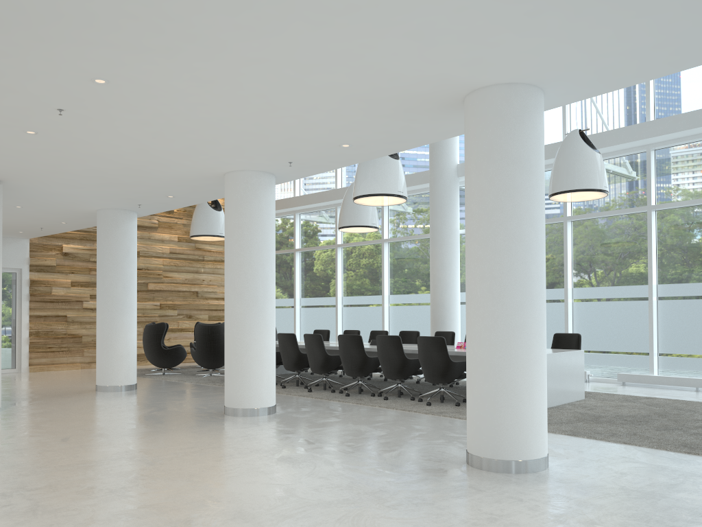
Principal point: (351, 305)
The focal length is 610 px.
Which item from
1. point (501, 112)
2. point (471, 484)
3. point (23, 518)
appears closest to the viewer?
point (23, 518)

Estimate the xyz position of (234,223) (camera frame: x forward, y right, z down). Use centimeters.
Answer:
(770, -148, -104)

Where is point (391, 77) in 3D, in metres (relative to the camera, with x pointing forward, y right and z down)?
(4.74, 0.31, -1.77)

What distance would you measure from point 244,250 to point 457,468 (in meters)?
4.02

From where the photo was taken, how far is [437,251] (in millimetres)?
13215

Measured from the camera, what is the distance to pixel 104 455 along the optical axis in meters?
5.50

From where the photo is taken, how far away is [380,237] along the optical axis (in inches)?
611

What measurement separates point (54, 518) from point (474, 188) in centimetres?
386

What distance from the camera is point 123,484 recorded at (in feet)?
14.9

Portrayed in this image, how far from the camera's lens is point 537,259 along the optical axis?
193 inches

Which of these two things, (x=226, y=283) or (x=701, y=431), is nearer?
(x=701, y=431)

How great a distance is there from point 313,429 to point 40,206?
6.57m

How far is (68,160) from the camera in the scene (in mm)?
7190

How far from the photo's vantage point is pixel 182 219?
55.3ft

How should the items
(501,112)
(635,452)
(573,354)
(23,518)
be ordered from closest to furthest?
(23,518) < (501,112) < (635,452) < (573,354)

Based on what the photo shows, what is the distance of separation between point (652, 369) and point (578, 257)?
2.54m

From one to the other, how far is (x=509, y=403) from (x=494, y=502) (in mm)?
979

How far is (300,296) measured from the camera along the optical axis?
17.4 m

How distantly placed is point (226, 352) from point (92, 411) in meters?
2.06

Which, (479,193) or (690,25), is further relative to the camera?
(479,193)

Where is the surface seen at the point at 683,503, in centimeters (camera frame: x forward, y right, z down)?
(401, 219, 130)

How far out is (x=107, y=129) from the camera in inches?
236

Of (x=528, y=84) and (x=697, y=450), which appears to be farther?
(x=697, y=450)
